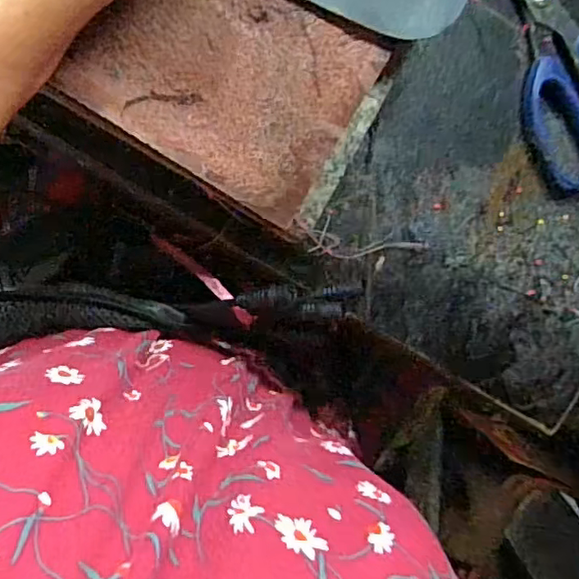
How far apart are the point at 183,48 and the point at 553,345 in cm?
28.8

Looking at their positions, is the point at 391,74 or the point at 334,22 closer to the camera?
the point at 334,22

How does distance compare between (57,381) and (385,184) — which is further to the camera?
(385,184)

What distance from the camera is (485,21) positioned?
1.217ft

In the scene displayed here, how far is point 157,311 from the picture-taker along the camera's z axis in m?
0.35

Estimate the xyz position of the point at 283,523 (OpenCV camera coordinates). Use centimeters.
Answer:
(-0.5, 8.9, 23.4)

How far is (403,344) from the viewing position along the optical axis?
37.5 cm

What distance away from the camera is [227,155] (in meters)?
0.29

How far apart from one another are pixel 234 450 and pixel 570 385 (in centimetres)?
23.9

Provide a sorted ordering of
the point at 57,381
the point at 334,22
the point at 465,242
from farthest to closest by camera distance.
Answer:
the point at 465,242 > the point at 334,22 > the point at 57,381

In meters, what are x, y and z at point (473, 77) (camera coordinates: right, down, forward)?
(0.102, -0.126, 0.375)

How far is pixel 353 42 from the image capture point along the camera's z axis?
303 mm

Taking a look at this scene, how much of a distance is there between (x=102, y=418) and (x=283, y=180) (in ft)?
0.47

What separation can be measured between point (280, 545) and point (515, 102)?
0.954 feet

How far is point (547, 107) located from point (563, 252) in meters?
0.09

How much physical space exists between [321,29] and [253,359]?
0.19m

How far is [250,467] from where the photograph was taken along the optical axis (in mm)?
257

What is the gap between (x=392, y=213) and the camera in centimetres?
36.3

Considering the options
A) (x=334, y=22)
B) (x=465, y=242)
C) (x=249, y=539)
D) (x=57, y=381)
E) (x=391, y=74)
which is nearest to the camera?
(x=249, y=539)

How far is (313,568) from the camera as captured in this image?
0.738ft

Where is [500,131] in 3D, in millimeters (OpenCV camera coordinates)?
(119, -95, 382)

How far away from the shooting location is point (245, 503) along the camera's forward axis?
0.23 meters
